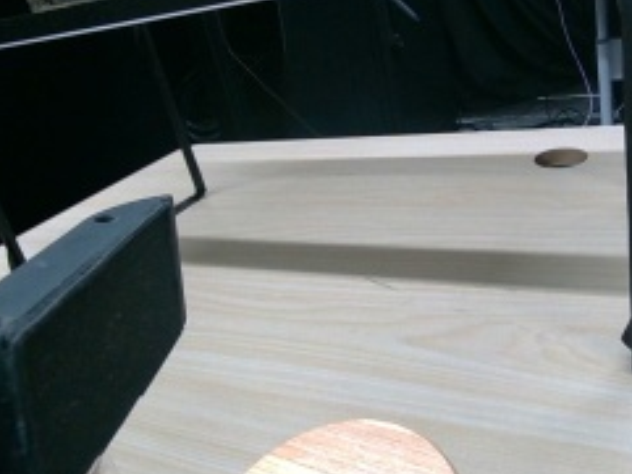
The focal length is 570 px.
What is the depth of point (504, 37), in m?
2.354
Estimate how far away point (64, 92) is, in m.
1.395
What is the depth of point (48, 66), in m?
1.357
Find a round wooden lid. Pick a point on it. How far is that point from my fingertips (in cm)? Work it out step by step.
Where the fingertips would meet: pixel (445, 210), depth ~ 11.2 cm
Round wooden lid: pixel (352, 459), depth ~ 15.8 cm
Forward = object depth - fingertip depth = 15.8 - 11.2 = 4.6 cm
Right of the fingertips ~ -2.2 cm
Down from the fingertips ~ 7.2 cm
Total distance = sqrt(forward**2 + right**2 + down**2) = sqrt(4.6**2 + (-2.2)**2 + 7.2**2) = 8.8 cm
